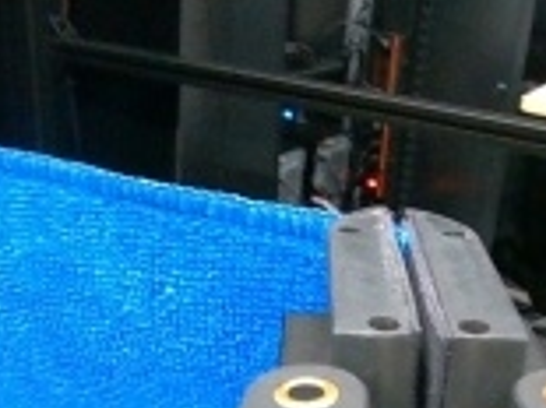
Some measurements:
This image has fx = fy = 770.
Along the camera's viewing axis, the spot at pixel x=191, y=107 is 5.3 feet out.
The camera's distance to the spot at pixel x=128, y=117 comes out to 5.0 feet.
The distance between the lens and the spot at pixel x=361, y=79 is 6.8 feet.
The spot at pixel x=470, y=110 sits 3.4 feet from the camera.
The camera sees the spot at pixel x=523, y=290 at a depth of 6.7 feet.
